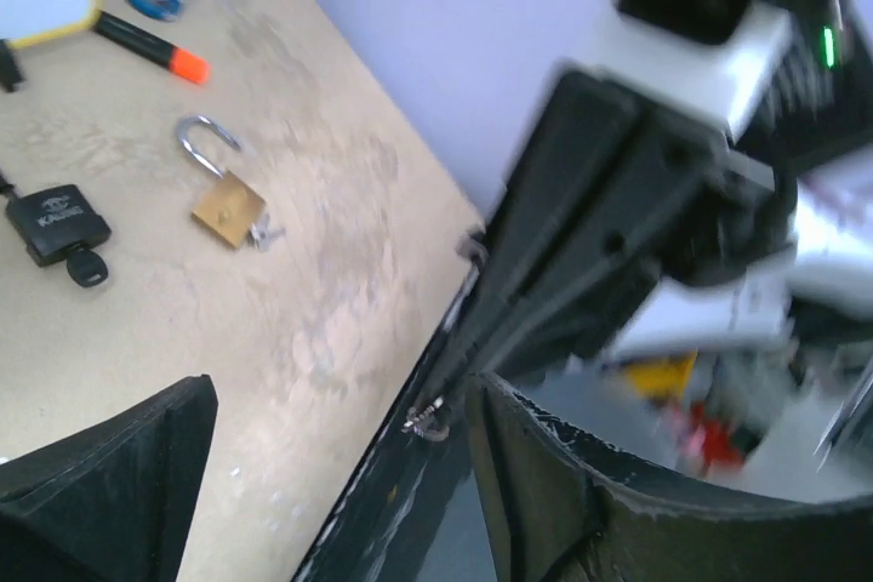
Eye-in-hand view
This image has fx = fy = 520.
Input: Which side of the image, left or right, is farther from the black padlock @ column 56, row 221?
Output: right
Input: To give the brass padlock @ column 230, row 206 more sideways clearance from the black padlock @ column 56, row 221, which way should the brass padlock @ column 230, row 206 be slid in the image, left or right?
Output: right
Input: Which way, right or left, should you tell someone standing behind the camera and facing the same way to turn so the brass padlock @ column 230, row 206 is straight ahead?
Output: left
